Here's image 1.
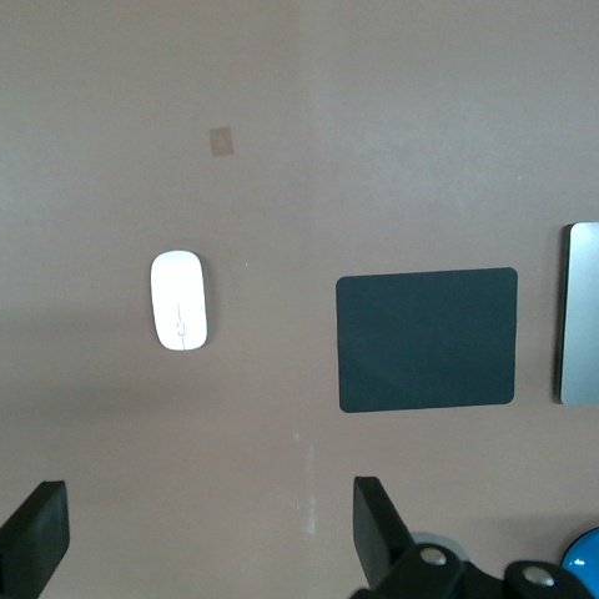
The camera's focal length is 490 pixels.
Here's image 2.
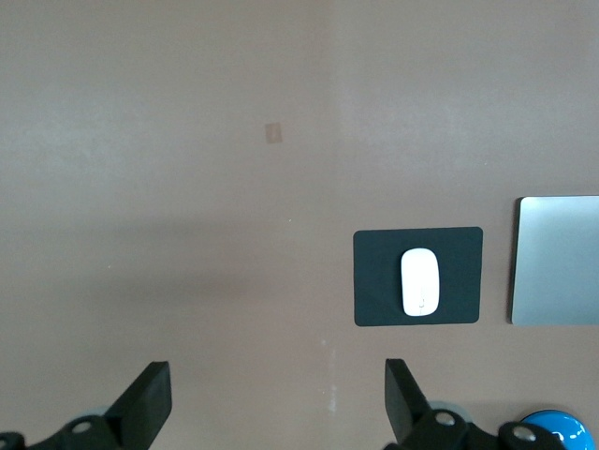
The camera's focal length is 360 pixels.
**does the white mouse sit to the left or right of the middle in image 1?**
left

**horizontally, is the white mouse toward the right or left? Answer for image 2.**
right

